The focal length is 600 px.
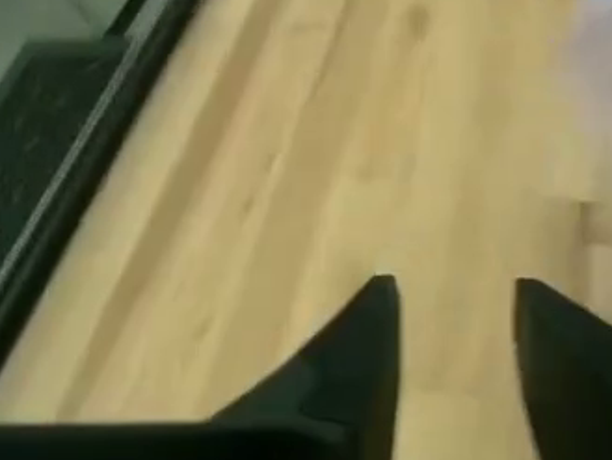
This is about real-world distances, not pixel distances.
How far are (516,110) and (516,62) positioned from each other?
47 mm

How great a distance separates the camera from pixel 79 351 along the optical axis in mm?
426

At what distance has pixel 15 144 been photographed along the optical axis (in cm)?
84.2

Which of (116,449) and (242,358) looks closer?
(116,449)

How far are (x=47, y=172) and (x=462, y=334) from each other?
615 millimetres

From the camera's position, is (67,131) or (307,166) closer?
(307,166)

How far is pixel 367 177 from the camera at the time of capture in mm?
425

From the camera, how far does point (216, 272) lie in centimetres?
42.3

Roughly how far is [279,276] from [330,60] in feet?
0.62

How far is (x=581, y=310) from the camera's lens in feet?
0.28

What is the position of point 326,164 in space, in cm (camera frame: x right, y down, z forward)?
(1.6, -4.7, 44.1)

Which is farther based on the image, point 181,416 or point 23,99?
point 23,99

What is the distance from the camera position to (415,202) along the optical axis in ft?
1.33

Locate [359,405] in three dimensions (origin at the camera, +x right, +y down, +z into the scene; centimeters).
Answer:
(0.6, 1.8, 6.4)

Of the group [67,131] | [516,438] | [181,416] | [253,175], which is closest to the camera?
[516,438]

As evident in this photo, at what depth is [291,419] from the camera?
0.06 meters

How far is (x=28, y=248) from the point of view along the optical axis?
1.528 ft

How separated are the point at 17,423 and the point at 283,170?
23.2 centimetres

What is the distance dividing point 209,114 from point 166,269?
134 millimetres

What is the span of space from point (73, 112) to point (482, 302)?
0.66m

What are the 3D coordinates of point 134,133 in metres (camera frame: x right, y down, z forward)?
(-0.134, -0.078, 0.509)

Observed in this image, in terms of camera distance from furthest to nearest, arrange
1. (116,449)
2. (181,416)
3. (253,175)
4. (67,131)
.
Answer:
1. (67,131)
2. (253,175)
3. (181,416)
4. (116,449)

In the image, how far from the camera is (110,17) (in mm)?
1923
